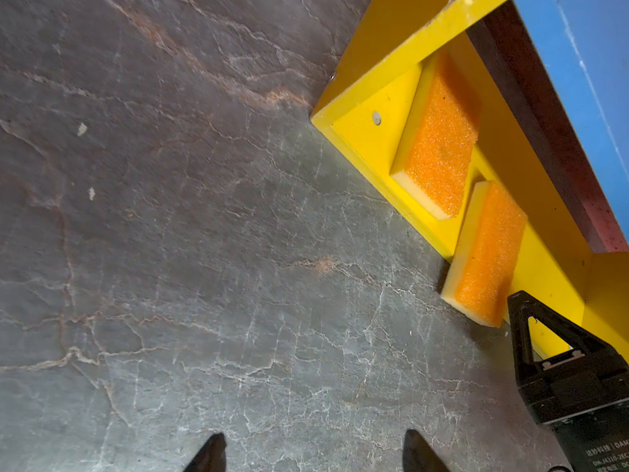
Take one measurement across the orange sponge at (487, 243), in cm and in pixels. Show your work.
True span ~ 13.1 cm
Edge pixels: (469, 317), (502, 186)
Span in pixels = sqrt((502 - 469)**2 + (317 - 186)**2) = 135 px
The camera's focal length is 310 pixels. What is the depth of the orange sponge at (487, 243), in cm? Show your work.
Distance from the camera = focal length * true span / span in pixels = 310 * 13.1 / 135 = 30.1 cm
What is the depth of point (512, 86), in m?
0.400
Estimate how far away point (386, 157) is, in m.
0.251
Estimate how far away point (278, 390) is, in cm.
20.7
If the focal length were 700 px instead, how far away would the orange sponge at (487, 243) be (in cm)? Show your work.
Distance from the camera = focal length * true span / span in pixels = 700 * 13.1 / 135 = 67.9 cm
